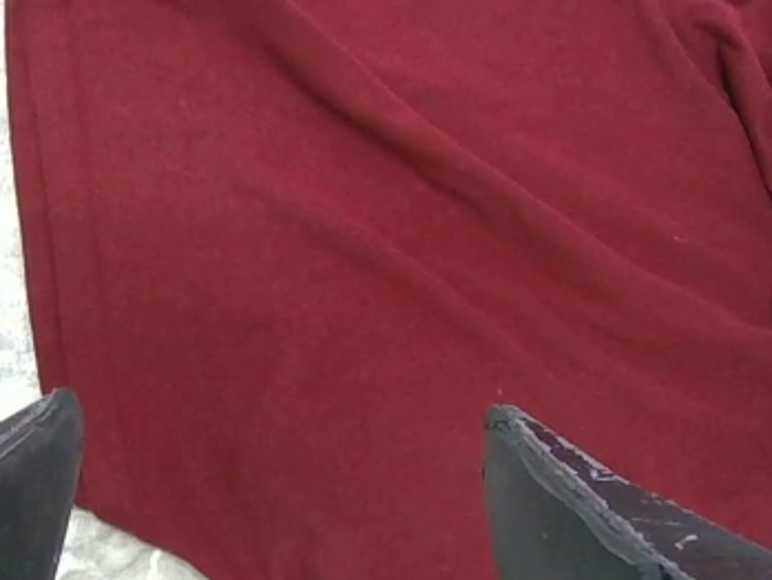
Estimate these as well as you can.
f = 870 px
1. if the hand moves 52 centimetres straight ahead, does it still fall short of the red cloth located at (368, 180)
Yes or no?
No.
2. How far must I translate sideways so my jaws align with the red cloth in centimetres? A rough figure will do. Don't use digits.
Three centimetres to the right.
